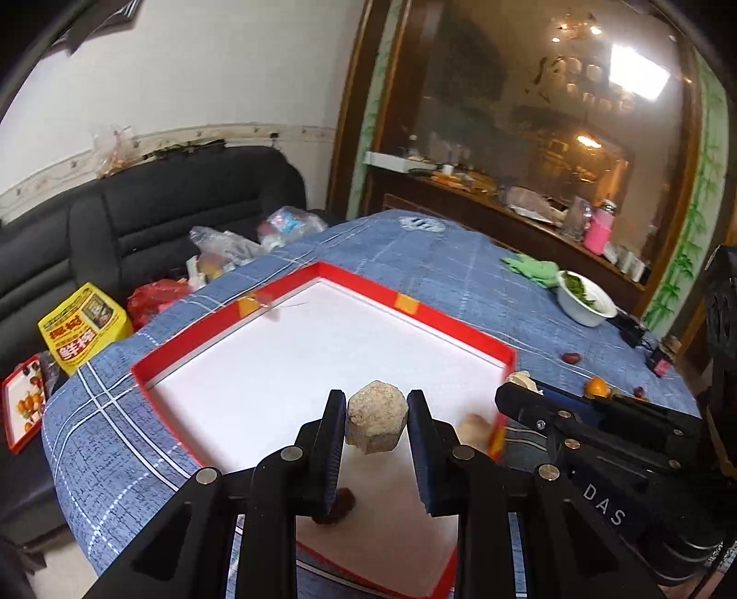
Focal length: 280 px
The distance from the camera to the spot at (x=409, y=150) is 46 inches.
Along the camera's viewing axis, the spot at (x=325, y=135) is 53 inches out.
Weighing the spot at (x=364, y=103) against the spot at (x=296, y=492) for camera distance, the nearer is the spot at (x=296, y=492).
